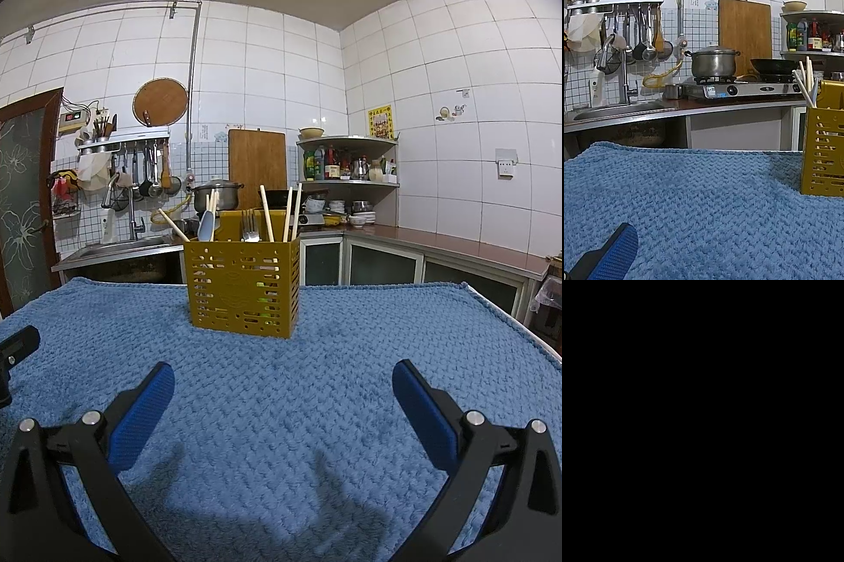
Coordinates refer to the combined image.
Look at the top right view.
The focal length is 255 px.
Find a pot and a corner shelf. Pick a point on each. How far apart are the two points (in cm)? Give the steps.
Pot: at (713, 61), depth: about 125.6 cm
Corner shelf: at (827, 36), depth: about 177.0 cm
Offset in the image plane: about 93.7 cm
Depth offset = 177.0 - 125.6 = 51.4 cm
Total distance = sqrt(offset in the image plane^2 + depth offset^2) = sqrt(93.7^2 + 51.4^2) = 106.9 cm
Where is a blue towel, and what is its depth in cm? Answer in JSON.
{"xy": [708, 213], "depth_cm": 31.9}
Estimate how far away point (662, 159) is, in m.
0.50
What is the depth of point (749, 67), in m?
1.75
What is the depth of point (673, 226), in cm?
28.7
